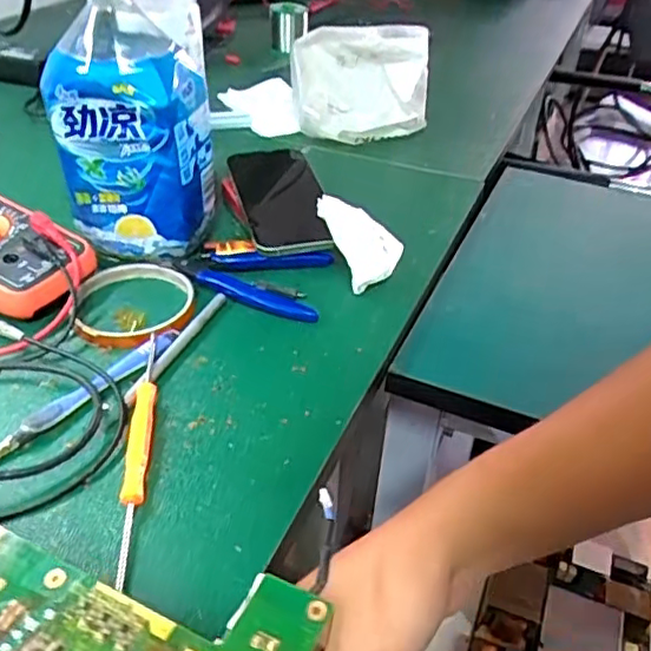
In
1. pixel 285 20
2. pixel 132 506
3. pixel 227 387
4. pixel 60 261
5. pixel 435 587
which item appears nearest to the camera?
pixel 435 587

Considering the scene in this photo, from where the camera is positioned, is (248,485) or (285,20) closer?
(248,485)

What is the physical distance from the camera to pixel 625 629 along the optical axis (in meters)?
0.864

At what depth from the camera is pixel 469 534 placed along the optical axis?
30.5 centimetres

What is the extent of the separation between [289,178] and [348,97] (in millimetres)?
173

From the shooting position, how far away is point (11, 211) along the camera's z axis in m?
0.489

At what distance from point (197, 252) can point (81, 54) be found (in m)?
0.153

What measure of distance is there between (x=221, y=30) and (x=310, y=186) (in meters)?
0.571

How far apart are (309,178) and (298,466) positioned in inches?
11.20

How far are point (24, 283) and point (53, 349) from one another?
5.6 cm

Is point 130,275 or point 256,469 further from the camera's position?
point 130,275

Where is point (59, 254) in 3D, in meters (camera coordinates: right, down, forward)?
(-0.181, -0.049, 0.451)

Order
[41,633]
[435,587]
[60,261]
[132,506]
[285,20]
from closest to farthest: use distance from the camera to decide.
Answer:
[41,633], [435,587], [132,506], [60,261], [285,20]

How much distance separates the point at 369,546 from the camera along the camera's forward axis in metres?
0.311

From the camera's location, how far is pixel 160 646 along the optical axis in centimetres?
23.0

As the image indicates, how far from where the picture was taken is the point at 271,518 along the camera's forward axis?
333mm

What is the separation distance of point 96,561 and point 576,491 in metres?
0.235

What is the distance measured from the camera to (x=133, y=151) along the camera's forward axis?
1.461ft

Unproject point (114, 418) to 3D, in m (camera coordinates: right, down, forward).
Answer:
(-0.121, 0.053, 0.380)

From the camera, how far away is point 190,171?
0.467 meters

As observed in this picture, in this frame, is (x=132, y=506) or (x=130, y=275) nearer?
(x=132, y=506)

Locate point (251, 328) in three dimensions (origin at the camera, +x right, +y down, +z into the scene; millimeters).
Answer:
(-50, 2, 448)

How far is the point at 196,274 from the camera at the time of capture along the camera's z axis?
47.4 cm
